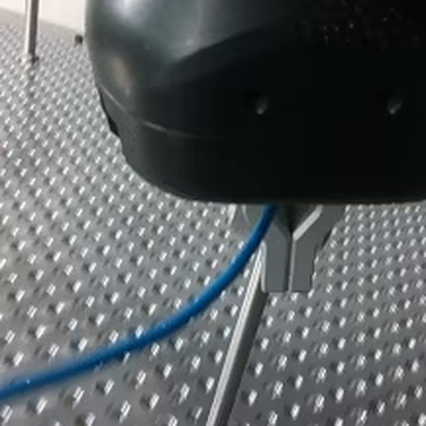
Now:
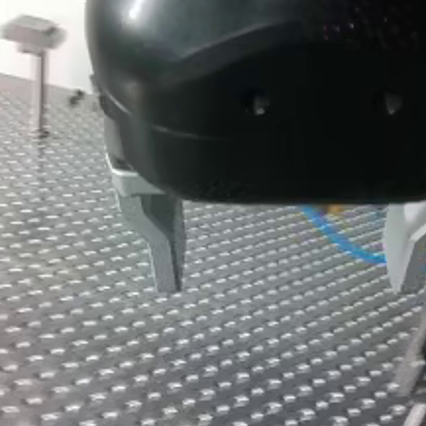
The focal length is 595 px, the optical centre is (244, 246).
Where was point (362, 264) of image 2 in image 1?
hidden
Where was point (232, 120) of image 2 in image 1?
on the gripper
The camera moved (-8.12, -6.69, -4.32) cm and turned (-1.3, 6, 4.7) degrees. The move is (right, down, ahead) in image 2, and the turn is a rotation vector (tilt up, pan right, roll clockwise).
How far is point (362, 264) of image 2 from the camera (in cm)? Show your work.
Same point in image 1: hidden, so can't triangulate
Estimated depth ≈ 52.7 cm
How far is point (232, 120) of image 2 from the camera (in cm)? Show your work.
Same point in image 1: it moves with the camera, so can't triangulate
Estimated depth ≈ 8.1 cm
